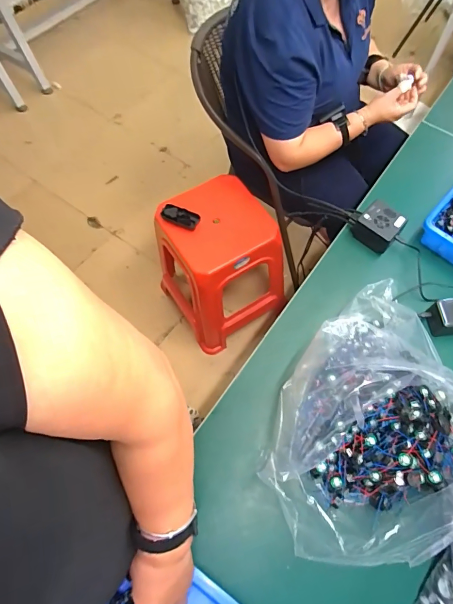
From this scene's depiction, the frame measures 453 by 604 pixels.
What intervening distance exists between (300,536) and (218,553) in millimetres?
131

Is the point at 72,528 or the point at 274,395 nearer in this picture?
the point at 72,528

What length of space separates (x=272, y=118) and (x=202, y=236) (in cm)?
36.0

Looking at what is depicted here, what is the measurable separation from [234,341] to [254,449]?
2.711 feet

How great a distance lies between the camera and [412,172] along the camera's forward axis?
949 mm

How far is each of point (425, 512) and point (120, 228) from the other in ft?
5.108

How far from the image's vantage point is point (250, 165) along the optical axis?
1.218 m

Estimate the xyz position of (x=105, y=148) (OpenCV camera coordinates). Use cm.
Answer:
(-62.7, -80.8, 206.3)

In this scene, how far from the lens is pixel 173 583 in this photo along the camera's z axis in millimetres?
414

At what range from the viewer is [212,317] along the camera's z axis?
126.8cm

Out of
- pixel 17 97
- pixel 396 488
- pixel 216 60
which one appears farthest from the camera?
pixel 17 97

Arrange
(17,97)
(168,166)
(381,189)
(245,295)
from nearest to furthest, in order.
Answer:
(381,189)
(245,295)
(168,166)
(17,97)

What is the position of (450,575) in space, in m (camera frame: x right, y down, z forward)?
(0.297, 0.362, 0.428)

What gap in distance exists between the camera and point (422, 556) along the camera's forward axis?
14.28 inches

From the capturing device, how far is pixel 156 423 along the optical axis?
28.4 centimetres

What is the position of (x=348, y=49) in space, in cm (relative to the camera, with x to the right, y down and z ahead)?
(30.8, -61.0, 89.3)

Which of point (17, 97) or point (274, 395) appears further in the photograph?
point (17, 97)

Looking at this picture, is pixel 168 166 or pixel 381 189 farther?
pixel 168 166

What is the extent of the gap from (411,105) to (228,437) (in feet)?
2.942

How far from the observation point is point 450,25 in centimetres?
158.5

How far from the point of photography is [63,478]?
9.85 inches

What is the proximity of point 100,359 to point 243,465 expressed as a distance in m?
0.425

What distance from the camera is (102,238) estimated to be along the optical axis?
1.695 metres
